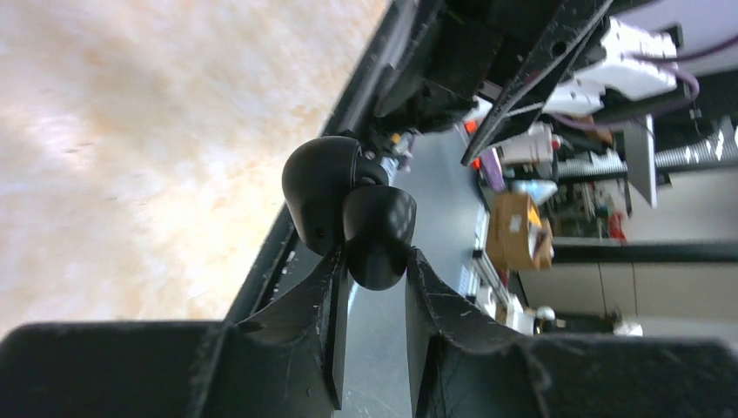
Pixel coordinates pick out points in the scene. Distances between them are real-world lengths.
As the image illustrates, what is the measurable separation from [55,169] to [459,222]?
73.8 centimetres

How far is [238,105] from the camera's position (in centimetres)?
37.9

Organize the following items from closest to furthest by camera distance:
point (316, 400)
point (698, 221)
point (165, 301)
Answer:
point (316, 400)
point (165, 301)
point (698, 221)

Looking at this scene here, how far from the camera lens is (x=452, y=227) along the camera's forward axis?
82.5cm

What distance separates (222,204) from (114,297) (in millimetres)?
117

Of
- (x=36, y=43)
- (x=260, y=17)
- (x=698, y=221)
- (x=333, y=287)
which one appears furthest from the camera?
(x=698, y=221)

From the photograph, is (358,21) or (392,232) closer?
(392,232)

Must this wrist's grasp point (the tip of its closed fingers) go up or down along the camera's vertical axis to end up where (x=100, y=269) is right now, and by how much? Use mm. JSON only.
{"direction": "down", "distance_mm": 24}

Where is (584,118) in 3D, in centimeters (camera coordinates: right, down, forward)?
(30.9, -13.3, 55.2)

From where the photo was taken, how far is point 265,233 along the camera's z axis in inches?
15.64

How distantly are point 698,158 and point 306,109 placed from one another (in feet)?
17.272

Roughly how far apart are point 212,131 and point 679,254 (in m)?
4.826

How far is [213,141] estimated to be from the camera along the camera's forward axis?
35.3 centimetres

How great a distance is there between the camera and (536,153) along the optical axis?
111.1 centimetres

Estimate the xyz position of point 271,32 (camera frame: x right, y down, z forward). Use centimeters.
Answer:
(-11.8, -20.1, 42.6)

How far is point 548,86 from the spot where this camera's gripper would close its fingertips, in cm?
16.8

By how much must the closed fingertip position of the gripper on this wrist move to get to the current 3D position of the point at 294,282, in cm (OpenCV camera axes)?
(-9.1, 6.4, 27.5)

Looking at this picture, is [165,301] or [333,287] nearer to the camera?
[333,287]

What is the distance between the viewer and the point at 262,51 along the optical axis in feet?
1.351

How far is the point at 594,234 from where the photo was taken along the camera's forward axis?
472.9 centimetres

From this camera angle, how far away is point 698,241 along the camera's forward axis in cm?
384.9

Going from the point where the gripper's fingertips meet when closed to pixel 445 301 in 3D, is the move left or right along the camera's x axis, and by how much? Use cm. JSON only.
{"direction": "right", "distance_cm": 1.7}

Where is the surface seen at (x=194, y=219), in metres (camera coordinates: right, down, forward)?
(-0.159, 0.009, 0.330)

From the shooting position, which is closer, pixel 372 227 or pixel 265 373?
pixel 265 373

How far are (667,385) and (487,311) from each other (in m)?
0.959

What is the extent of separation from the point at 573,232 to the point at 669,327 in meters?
1.444

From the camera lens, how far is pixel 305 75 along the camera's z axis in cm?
46.9
